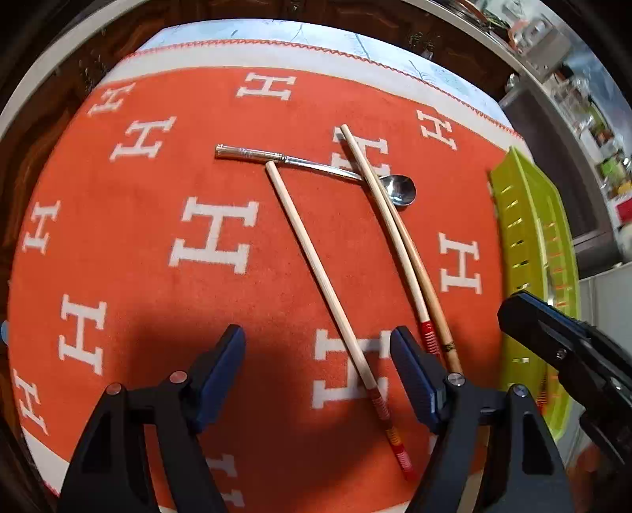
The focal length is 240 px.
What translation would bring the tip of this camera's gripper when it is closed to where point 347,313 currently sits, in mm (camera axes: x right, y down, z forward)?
(19, -9, 5)

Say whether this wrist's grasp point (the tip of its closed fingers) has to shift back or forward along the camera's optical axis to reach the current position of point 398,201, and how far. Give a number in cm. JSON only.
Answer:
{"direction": "forward", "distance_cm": 2.4}

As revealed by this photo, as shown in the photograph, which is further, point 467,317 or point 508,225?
point 508,225

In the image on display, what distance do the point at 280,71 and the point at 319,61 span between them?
5.4cm

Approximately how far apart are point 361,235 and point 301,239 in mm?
39

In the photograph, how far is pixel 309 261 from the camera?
137mm

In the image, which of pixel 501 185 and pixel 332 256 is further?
pixel 501 185

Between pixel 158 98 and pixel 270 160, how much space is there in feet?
0.462

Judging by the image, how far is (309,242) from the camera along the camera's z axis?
0.137 meters

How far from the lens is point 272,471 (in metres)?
0.103

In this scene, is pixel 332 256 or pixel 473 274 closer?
pixel 332 256

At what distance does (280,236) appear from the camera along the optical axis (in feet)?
0.456

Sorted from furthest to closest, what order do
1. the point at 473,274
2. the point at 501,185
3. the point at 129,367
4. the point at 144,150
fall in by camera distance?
the point at 501,185 > the point at 473,274 > the point at 144,150 > the point at 129,367

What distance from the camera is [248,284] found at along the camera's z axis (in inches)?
5.06

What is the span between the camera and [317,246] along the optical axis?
14.2 cm

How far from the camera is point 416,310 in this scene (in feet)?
0.469

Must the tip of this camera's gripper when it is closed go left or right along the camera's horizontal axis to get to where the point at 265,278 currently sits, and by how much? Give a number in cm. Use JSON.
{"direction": "left", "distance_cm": 2.7}

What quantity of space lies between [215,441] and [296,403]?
2.12 inches

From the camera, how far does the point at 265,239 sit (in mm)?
137

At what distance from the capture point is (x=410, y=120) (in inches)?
7.67

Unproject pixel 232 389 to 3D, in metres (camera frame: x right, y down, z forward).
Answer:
(-0.044, 0.065, 0.113)

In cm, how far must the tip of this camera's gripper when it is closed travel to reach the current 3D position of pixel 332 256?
4.4

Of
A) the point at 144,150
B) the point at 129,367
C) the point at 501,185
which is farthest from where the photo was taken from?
the point at 501,185

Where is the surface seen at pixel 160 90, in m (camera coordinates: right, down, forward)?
(-0.147, -0.170, 0.149)

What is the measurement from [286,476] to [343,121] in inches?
10.13

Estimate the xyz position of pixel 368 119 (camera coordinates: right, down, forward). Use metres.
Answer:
(0.047, -0.130, 0.181)

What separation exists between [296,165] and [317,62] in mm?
163
